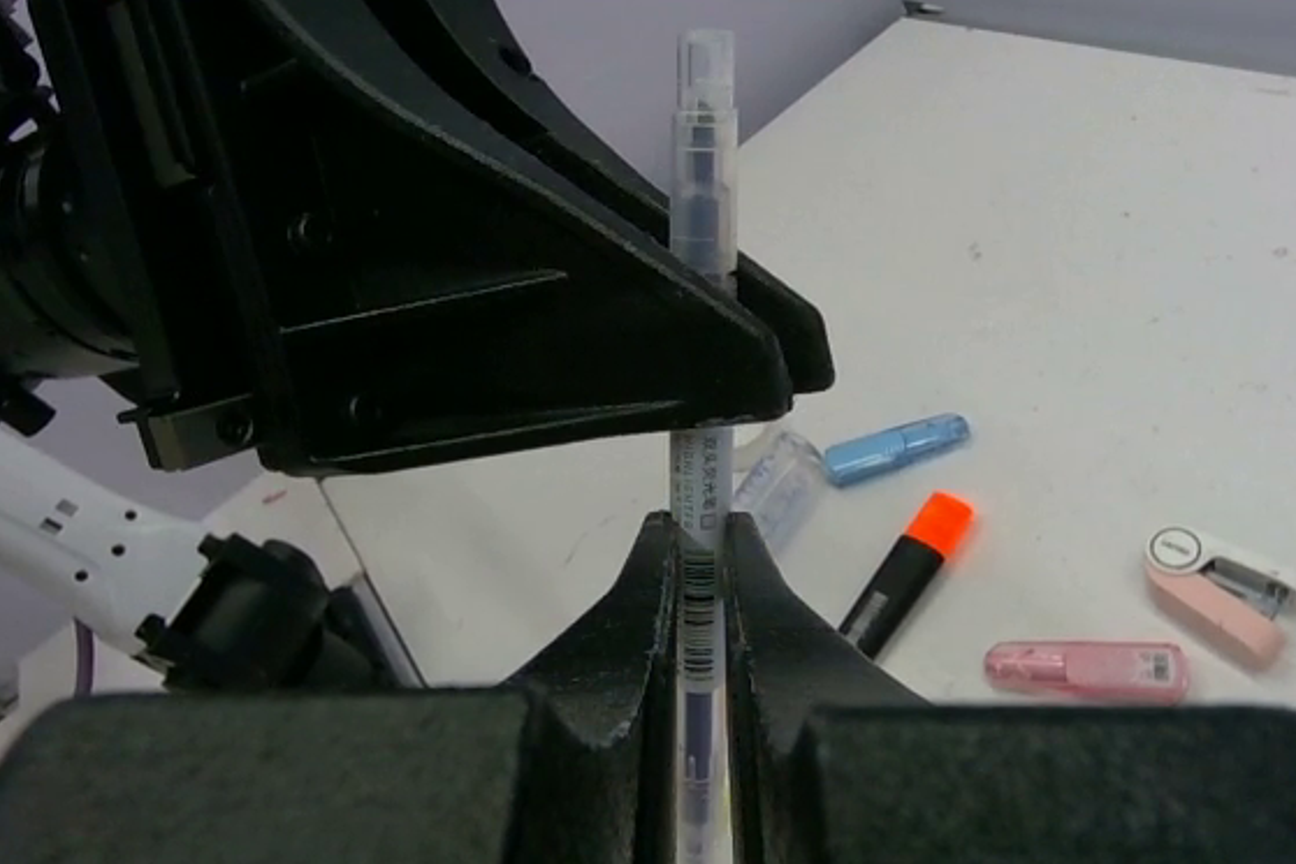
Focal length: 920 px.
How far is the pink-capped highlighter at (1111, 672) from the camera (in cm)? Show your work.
Physical size ~ 8.4 cm
Edge pixels: (986, 672), (1188, 672)
Size in pixels = 1188 - 986 = 202 px
Depth = focal length * physical size / size in pixels = 920 * 8.4 / 202 = 38.3 cm
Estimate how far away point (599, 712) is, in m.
0.073
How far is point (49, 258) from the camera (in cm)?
16.7
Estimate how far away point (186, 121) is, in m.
0.133
